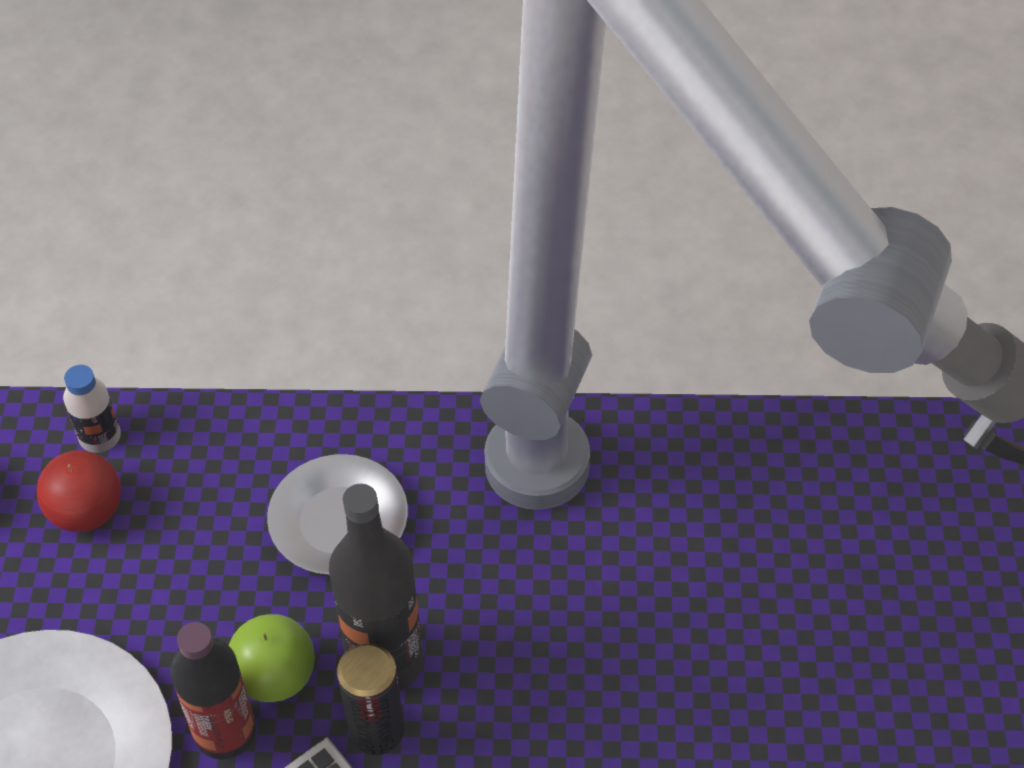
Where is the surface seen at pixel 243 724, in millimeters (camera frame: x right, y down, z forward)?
(-252, 320, 1736)

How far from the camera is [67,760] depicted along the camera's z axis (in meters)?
1.763

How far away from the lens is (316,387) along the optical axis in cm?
304.5

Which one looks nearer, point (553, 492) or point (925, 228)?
point (925, 228)

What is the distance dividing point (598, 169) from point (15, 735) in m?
1.811

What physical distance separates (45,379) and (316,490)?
4.167 ft

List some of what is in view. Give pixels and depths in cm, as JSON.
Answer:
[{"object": "bottle", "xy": [90, 410], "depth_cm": 191.1}, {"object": "plate", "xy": [319, 507], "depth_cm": 192.3}]

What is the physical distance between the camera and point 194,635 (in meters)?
1.628

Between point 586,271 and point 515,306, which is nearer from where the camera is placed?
point 515,306

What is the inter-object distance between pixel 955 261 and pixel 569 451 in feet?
4.813

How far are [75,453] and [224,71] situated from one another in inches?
67.64

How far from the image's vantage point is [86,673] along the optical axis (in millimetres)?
1810

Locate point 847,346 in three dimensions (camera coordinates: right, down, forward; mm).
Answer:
(247, -28, 1359)

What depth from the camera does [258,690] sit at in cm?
175.3

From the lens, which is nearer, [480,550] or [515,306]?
[515,306]

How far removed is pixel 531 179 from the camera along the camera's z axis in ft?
5.037

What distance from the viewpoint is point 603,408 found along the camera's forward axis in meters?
1.995

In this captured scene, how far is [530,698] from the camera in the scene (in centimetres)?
179.8
